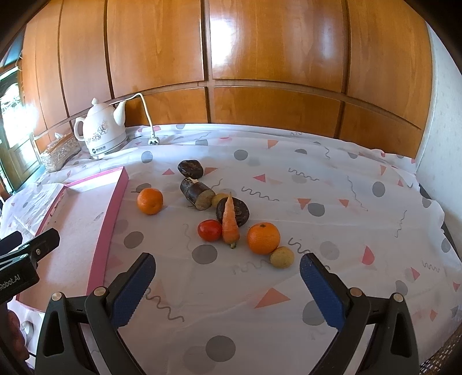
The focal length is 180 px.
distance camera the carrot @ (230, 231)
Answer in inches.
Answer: 8.0in from the camera.
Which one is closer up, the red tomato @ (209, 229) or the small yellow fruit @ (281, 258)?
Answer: That's the small yellow fruit.
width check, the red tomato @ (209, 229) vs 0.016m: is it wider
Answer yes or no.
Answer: Yes
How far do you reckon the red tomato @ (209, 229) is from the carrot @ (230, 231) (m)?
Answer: That's roughly 0.025m.
